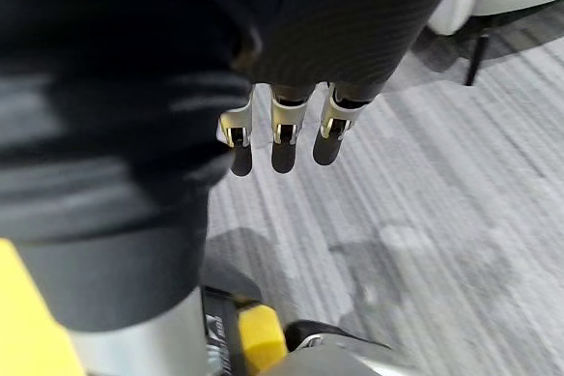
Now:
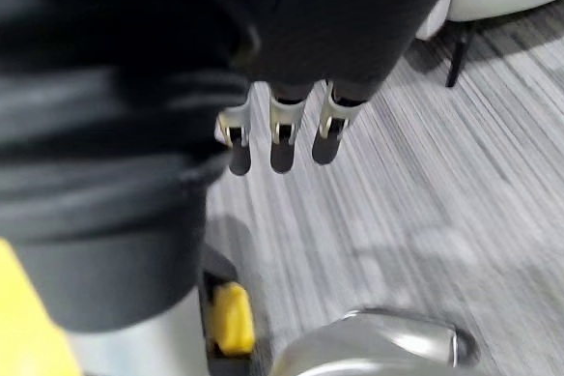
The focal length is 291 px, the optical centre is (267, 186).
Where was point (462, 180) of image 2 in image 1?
[498, 180]
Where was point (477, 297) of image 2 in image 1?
[534, 304]
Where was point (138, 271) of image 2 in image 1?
on the gripper
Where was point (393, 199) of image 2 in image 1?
[428, 205]
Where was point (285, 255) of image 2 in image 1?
[315, 274]
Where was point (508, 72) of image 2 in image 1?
[526, 68]
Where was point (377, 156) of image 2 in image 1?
[403, 159]
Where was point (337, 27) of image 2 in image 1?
on the gripper
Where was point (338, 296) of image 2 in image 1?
[382, 316]
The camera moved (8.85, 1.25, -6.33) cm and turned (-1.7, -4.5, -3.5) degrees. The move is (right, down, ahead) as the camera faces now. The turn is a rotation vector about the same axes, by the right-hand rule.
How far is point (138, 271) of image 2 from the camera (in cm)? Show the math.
Same point in image 1: it moves with the camera, so can't triangulate
Depth ≈ 5.2 cm
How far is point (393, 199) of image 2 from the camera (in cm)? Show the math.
Same point in image 1: (428, 205)
Lens distortion: small
Corrected for the turn = (428, 205) rotated by (1.7, 4.5, 3.5) degrees = (458, 208)
Disparity in x = 458 - 393 = 65 px
Pixels from centre = 458 - 267 = 191 px
Depth = (focal length × move right - pixels from centre × move ahead) / disparity = (291 × 8.85 - 191 × (-6.33)) / 65 = (2575.35 - (-1209.03)) / 65 = 3784.38 / 65 = 58.2 cm
